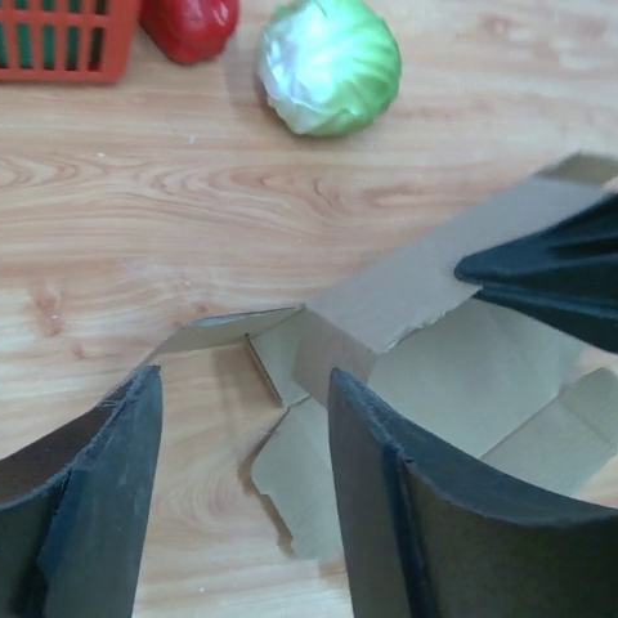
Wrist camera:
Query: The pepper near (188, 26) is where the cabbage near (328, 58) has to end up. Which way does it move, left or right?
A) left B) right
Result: A
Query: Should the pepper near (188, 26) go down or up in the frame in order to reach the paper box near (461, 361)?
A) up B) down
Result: B
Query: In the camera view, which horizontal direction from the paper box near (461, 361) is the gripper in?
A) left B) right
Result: A
